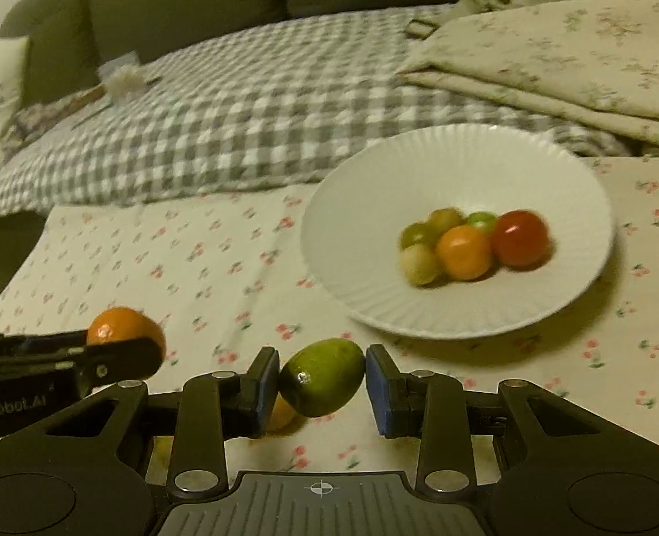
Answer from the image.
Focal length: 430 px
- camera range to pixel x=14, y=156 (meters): 0.74
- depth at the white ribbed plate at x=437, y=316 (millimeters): 227
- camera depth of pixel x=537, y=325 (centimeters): 23
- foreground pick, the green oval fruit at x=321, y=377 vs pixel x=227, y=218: green oval fruit at x=321, y=377
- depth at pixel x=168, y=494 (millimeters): 55
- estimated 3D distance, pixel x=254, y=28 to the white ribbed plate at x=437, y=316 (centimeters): 77
